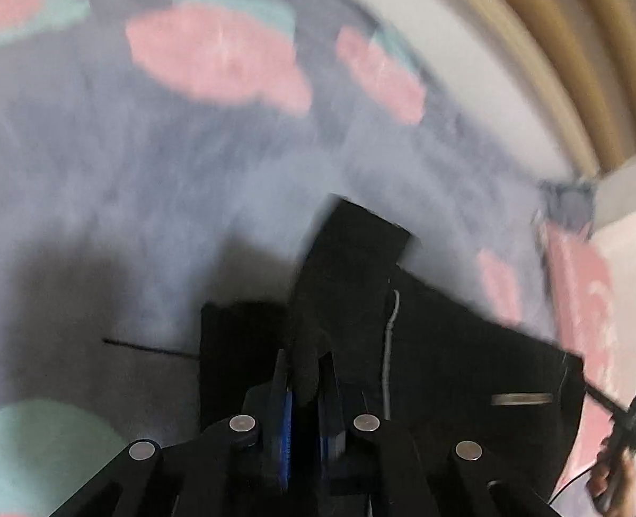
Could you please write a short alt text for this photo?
A robotic gripper holds a piece of black fabric above a grey-blue cover with pink and green shapes.
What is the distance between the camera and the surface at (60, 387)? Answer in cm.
Approximately 10.9 centimeters.
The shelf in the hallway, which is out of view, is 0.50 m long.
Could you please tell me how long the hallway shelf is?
0.50 m
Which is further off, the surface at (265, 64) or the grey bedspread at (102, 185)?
The surface at (265, 64), I'd say.
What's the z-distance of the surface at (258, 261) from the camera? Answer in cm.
Estimated at 20.6 centimeters.
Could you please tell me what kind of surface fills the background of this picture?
It is a soft, grey-blue fabric cover, like bedding, with a pattern of pink and green shapes.
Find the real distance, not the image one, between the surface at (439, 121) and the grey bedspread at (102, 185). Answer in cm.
Estimated: 51.9 centimeters.
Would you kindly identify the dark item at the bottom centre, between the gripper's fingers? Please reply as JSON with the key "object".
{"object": "black fabric"}
